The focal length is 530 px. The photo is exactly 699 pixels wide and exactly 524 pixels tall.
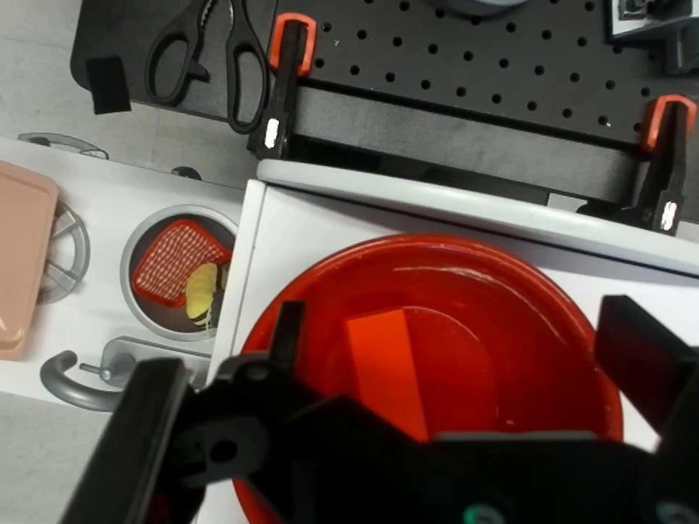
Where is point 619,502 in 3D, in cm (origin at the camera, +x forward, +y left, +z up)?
(8.1, -4.1, -3.7)

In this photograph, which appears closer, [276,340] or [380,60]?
[276,340]

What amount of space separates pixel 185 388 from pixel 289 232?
0.16m

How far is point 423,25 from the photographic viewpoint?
1.251 feet

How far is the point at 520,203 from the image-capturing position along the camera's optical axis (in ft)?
0.70

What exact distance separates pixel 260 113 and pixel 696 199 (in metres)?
0.33

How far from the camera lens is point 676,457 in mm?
81

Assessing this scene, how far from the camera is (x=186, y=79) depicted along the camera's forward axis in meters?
0.39

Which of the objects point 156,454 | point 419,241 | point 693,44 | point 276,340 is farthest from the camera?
point 693,44

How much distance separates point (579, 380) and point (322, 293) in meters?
0.11

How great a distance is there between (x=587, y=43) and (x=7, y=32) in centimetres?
117.1

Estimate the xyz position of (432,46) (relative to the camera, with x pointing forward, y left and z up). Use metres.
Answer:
(0.383, -0.059, 0.155)

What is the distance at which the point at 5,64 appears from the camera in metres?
1.10

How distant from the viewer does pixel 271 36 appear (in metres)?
0.39

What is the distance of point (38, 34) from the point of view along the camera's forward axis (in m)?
1.10

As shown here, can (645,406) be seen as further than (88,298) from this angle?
No

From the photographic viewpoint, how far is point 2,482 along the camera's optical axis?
1122mm
